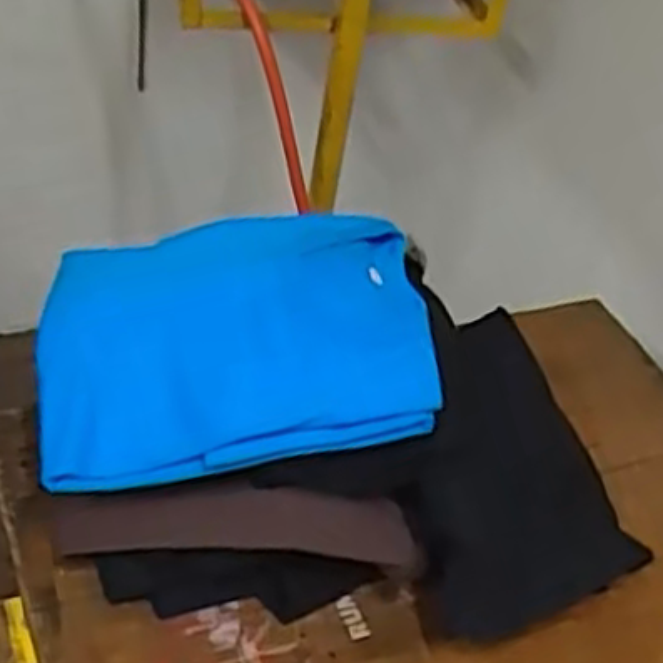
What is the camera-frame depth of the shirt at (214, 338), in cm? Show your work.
Edge pixels: (37, 384), (428, 312)
True size across the view ≈ 28.7 cm
Size in pixels = √((428 − 37)² + (384 − 312)²) = 398 px
Focal length ≈ 1110 px
Distance = focal length × true size / size in pixels = 1110 × 28.7 / 398 = 80.0 cm
